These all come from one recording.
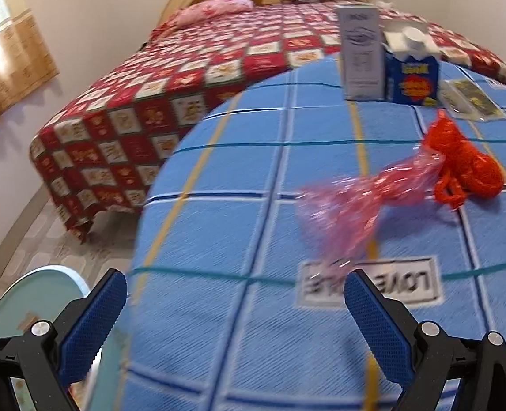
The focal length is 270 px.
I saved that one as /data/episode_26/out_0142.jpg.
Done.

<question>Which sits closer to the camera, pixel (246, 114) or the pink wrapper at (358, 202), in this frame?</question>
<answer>pink wrapper at (358, 202)</answer>
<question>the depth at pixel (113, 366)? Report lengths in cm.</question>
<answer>16.3</answer>
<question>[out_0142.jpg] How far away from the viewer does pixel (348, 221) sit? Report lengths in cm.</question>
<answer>15.8</answer>
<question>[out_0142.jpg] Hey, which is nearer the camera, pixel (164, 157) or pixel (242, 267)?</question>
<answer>pixel (242, 267)</answer>
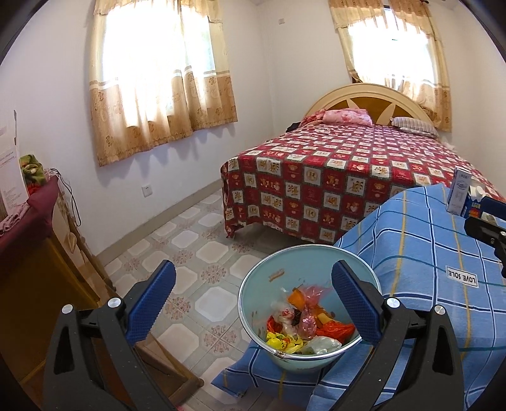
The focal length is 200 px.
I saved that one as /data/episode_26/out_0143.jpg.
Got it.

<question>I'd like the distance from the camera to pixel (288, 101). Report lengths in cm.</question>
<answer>259.0</answer>
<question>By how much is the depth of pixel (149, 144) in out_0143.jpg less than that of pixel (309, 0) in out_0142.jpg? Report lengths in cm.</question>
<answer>30.8</answer>
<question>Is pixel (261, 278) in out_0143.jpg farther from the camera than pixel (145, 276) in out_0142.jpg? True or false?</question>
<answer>True.</answer>
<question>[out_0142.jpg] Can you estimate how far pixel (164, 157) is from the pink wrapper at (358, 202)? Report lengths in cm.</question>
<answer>67.8</answer>
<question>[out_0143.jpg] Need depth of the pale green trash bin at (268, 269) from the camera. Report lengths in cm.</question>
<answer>34.9</answer>
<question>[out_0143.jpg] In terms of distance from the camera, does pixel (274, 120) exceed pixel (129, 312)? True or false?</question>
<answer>True.</answer>
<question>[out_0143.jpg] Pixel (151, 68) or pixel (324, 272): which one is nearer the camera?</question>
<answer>pixel (324, 272)</answer>
